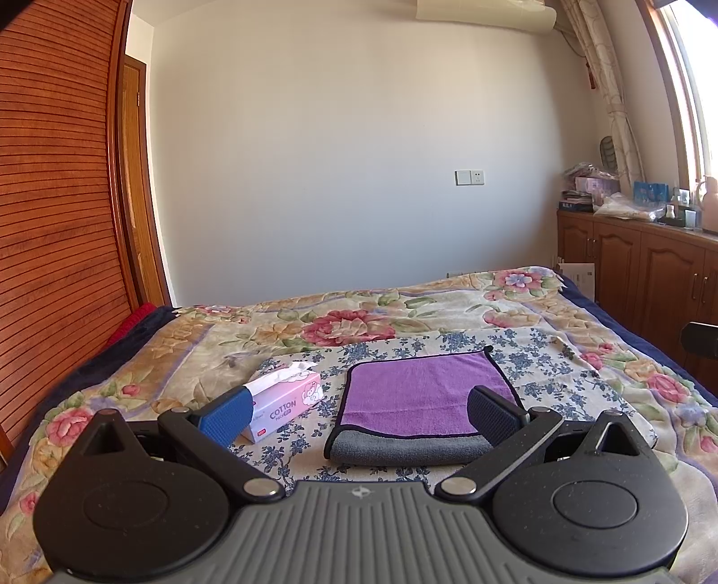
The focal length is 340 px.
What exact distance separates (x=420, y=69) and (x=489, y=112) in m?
0.479

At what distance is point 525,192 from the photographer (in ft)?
5.824

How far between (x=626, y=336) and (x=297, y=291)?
1.719 metres

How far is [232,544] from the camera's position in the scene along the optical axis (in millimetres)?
43

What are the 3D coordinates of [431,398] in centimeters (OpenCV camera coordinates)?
(11.4, 14.5, 53.4)

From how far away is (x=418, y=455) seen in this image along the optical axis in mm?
388

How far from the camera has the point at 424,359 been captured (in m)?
0.676

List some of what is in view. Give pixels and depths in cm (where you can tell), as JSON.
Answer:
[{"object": "pink tissue box", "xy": [287, 399], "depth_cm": 50.4}, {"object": "blue-flowered cloth", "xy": [530, 359], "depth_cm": 61.5}, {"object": "bed", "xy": [448, 301], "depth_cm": 105.4}, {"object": "towel", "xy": [417, 395], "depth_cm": 54.7}, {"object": "slatted wooden wardrobe", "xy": [54, 215]}]

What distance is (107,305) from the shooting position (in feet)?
2.680

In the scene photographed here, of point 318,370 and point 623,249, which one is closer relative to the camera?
point 318,370

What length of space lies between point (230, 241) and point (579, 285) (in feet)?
6.707

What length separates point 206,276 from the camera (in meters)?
1.960

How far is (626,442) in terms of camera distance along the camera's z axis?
0.227 ft

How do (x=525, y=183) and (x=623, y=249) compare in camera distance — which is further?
(x=525, y=183)

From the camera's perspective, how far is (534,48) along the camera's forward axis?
1.448m

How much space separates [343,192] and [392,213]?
12.11 inches

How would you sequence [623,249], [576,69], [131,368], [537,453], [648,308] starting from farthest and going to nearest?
[576,69] → [623,249] → [648,308] → [131,368] → [537,453]

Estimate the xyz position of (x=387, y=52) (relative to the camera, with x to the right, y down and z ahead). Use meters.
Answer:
(0.144, -1.519, 1.528)
